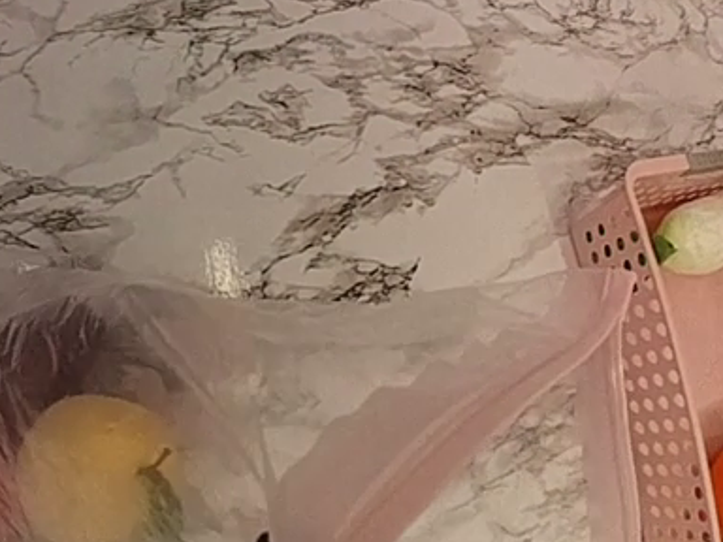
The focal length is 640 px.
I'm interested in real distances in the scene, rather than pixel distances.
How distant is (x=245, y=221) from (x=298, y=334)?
0.249 ft

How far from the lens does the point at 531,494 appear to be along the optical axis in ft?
1.25

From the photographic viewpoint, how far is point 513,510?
1.235 feet

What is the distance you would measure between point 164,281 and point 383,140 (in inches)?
6.72

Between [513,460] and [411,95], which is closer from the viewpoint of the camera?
[513,460]

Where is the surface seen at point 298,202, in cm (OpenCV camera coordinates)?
(-3.9, -4.3, 39.1)

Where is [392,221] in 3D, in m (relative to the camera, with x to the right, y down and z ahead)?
(0.020, -0.032, 0.404)

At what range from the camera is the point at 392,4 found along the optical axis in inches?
17.83

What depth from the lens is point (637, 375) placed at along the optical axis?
0.38 meters

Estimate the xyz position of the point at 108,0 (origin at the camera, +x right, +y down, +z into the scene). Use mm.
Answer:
(-175, -189, 391)

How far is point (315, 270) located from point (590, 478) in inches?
9.10

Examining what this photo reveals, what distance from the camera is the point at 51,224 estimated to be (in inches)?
13.56

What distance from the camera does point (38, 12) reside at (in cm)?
37.6

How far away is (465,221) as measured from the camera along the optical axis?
0.42 meters

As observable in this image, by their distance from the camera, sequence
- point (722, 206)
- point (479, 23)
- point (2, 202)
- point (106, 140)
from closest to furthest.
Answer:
point (2, 202) < point (106, 140) < point (722, 206) < point (479, 23)

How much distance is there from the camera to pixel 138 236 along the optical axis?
358 millimetres

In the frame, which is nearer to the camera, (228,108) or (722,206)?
(228,108)

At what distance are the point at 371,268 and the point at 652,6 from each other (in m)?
0.41

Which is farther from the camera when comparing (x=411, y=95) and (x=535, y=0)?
(x=535, y=0)

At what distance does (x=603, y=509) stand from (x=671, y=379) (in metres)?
0.11

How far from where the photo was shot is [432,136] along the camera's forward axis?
1.408 ft

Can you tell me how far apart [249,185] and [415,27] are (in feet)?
0.60

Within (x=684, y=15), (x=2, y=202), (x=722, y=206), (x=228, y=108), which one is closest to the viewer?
(x=2, y=202)
